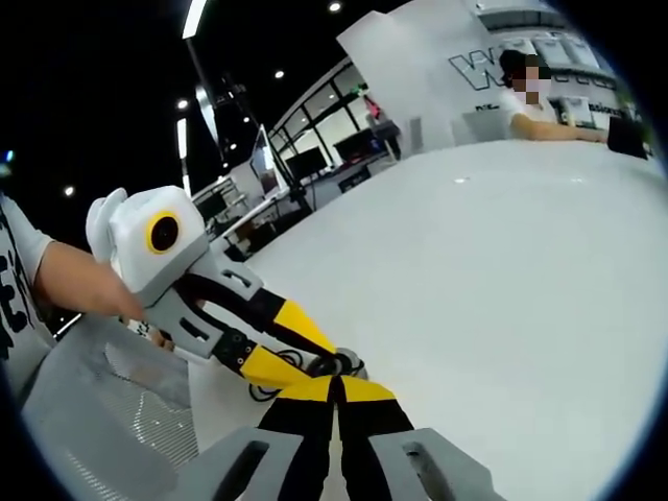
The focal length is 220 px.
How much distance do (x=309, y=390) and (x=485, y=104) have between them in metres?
2.22

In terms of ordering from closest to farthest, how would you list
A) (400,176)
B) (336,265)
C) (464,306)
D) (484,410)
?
(484,410) < (464,306) < (336,265) < (400,176)

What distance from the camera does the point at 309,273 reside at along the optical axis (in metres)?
0.32

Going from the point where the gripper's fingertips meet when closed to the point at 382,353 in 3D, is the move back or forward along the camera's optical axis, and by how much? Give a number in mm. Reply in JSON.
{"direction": "forward", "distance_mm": 24}

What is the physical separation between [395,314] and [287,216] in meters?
2.12

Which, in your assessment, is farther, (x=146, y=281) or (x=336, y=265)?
(x=336, y=265)

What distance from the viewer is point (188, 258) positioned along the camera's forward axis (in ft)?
0.43

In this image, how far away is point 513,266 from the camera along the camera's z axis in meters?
0.14

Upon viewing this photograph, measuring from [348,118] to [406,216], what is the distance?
3.24m

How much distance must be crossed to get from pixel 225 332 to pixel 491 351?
0.17 meters

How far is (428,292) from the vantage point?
0.582 feet

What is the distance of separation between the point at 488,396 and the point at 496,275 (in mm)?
105

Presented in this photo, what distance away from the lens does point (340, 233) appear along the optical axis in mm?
405

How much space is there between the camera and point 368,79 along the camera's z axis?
1.71 m

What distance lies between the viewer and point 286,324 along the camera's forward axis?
0.453ft

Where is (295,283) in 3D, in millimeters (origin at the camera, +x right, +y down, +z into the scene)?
(-58, 25, 315)

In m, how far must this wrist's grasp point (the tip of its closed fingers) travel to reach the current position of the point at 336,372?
0.006

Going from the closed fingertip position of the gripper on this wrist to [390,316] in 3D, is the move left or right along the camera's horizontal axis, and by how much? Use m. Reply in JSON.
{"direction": "right", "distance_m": 0.041}

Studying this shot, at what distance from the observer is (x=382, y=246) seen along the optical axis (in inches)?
11.21

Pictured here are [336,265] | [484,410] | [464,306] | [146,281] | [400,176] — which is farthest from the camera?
[400,176]

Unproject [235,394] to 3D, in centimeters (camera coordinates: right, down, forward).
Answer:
(-9.7, 12.4, 17.2)

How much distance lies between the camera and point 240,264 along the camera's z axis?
161 millimetres

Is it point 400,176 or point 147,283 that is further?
point 400,176

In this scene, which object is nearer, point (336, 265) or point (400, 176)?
point (336, 265)

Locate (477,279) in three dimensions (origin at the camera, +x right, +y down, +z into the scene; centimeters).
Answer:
(11.9, 1.1, 15.8)

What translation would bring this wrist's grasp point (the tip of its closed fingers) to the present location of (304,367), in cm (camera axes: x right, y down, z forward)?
(-3.1, 2.3, 4.4)

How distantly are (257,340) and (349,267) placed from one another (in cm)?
14.5
